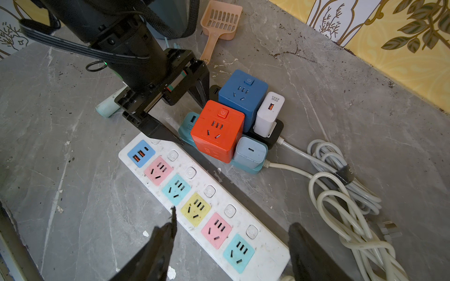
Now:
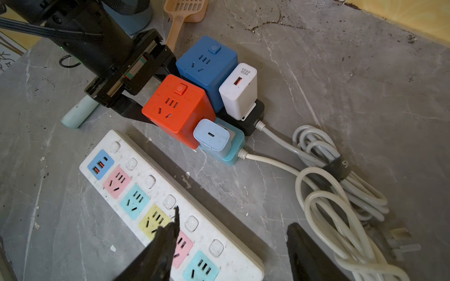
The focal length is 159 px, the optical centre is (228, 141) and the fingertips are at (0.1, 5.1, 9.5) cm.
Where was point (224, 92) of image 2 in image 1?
[262, 116]
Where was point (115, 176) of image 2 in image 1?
[156, 165]
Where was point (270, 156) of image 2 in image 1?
[288, 163]
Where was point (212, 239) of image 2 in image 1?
[248, 224]
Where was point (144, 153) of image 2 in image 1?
[182, 148]
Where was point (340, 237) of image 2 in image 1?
[344, 226]
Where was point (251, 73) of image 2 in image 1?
[280, 100]
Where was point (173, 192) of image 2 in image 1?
[213, 183]
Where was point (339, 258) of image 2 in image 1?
[344, 240]
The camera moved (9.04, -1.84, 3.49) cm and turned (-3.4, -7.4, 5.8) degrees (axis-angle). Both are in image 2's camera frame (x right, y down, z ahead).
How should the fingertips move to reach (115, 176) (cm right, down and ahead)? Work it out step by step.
In image 1: (156, 165)
Lens distortion: small
Without the rotation = (156, 165) rotated by (3.4, 7.4, -5.8) degrees = (182, 160)
Disparity in x = 182 - 115 = 67 px
Pixels from centre = 182 - 228 = -46 px
Depth = (focal length · move right - pixels from centre · move ahead) / disparity = (159 · 9.04 - (-46) · 3.49) / 67 = (1437.36 - (-160.54)) / 67 = 1597.9 / 67 = 23.8 cm
Right of the camera ≈ -17.1 cm
Down from the camera ≈ 4.9 cm
From the fingertips = (right, down, depth) - fingertips = (-17.1, 4.9, 23.8) - (0.1, 5.1, 9.5) = (-17.2, -0.2, 14.3) cm
Would the fingertips close on that exact spot? no
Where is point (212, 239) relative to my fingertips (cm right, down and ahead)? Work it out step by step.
In image 1: (248, 224)
Lens distortion: small
Without the rotation = (248, 224) rotated by (3.4, 7.4, -5.8) degrees = (276, 211)
Disparity in x = 276 - 212 = 64 px
Pixels from centre = 276 - 228 = 48 px
Depth = (focal length · move right - pixels from centre · move ahead) / disparity = (159 · 9.04 - 48 · 3.49) / 64 = (1437.36 - 167.52) / 64 = 1269.84 / 64 = 19.8 cm
Right of the camera ≈ -2.0 cm
Down from the camera ≈ 11.5 cm
From the fingertips = (right, down, depth) - fingertips = (-2.0, 11.5, 19.8) - (0.1, 5.1, 9.5) = (-2.1, 6.4, 10.3) cm
Would the fingertips close on that exact spot? no
